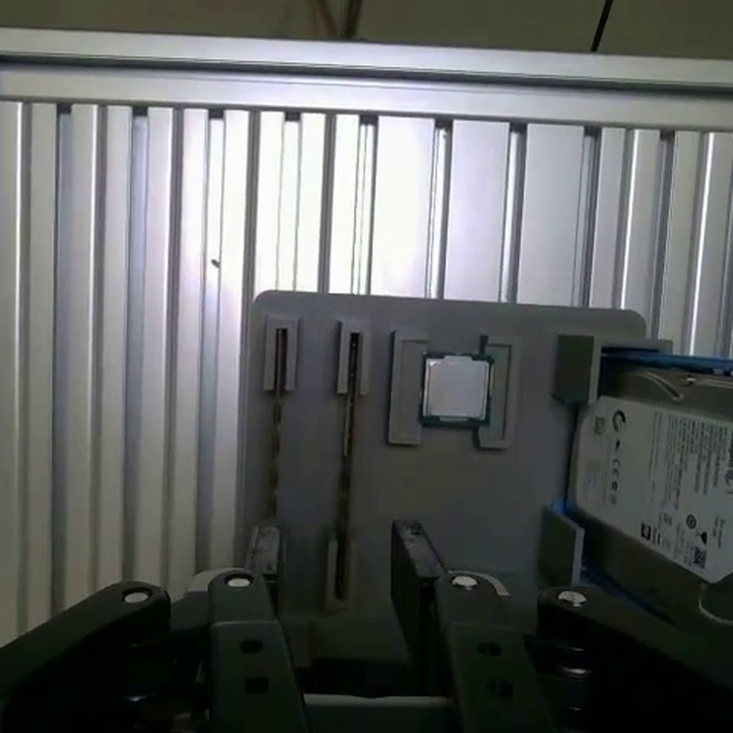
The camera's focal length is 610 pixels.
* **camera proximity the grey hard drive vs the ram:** The grey hard drive.
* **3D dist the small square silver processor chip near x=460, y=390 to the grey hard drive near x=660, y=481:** 97 mm.
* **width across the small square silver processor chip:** 33 mm.
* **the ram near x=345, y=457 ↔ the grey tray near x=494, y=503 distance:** 84 mm.
